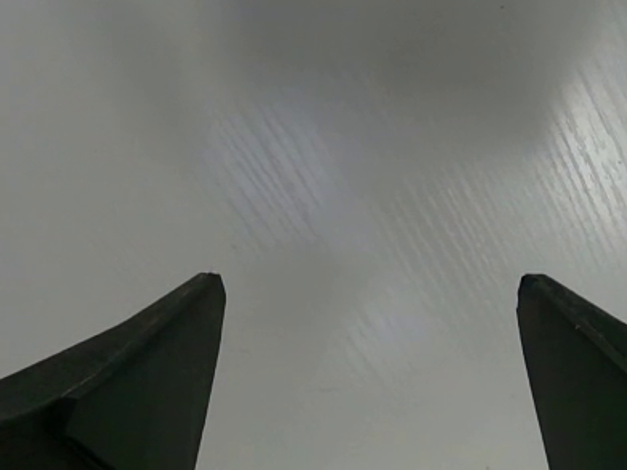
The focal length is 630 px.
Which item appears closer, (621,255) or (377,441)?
(621,255)

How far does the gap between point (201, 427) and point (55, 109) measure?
15.3 cm

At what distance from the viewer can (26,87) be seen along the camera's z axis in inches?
9.31

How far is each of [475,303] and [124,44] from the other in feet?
0.513

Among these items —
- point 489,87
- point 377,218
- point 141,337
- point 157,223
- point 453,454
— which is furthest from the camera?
point 453,454

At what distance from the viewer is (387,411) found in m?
0.268

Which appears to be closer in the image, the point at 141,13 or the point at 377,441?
the point at 141,13

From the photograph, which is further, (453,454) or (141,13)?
(453,454)

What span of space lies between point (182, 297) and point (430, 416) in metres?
0.168

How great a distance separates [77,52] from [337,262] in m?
0.119

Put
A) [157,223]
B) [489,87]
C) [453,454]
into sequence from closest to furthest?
[489,87]
[157,223]
[453,454]

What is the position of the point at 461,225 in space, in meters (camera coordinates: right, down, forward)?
(0.053, -0.003, 0.222)

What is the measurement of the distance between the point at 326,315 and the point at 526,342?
0.122m

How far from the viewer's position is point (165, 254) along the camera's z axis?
0.256m

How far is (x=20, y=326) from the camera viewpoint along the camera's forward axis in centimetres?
29.1

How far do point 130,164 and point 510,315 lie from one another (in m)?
0.153

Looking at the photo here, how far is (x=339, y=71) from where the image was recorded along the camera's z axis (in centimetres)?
20.7

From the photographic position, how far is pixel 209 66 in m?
0.216

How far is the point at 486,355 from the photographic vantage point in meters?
0.244

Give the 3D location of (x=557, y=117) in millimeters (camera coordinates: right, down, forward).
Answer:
(79, -38, 196)

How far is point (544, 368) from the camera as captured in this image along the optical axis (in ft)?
0.408

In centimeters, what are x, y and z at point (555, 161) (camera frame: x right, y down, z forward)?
(8.1, -2.5, 20.3)

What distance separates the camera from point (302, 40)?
205mm
